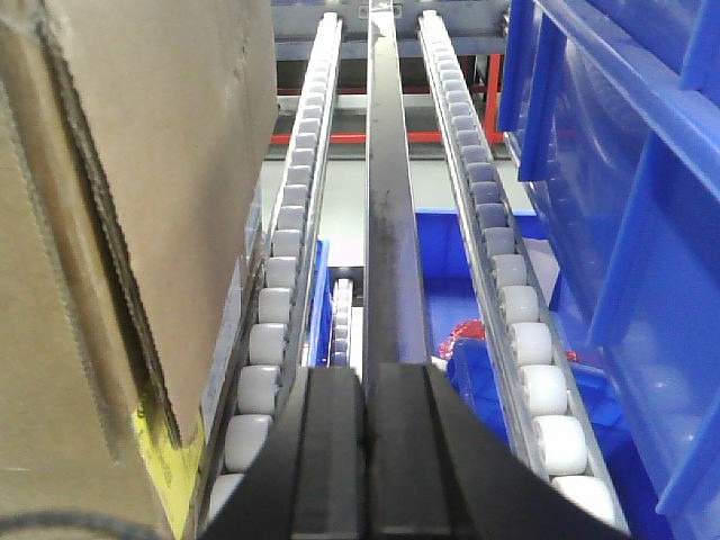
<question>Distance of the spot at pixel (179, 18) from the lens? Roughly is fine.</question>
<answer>approx. 217 millimeters</answer>
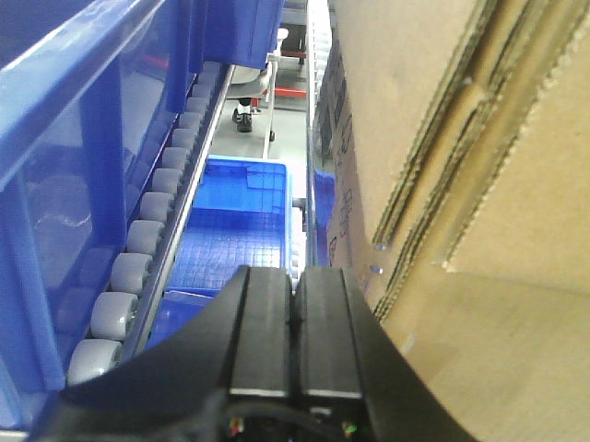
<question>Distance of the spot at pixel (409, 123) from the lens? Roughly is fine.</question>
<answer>approx. 148 millimeters</answer>
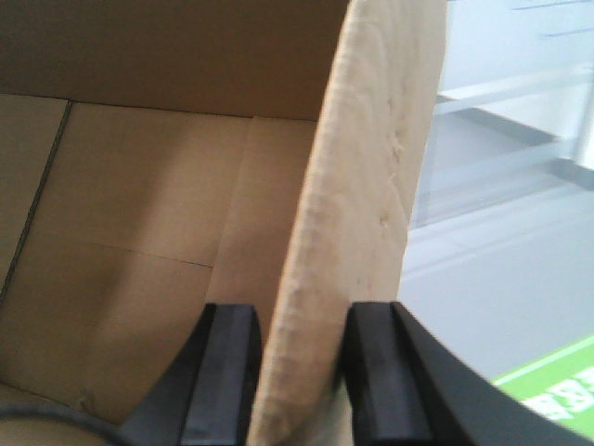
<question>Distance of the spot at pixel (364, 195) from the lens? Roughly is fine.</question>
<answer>approx. 117 millimeters</answer>
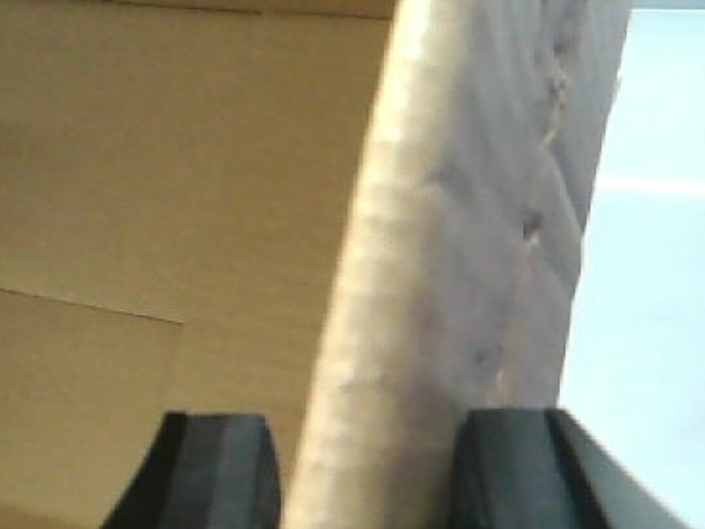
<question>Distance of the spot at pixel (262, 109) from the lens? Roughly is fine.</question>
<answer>approx. 357 millimeters</answer>
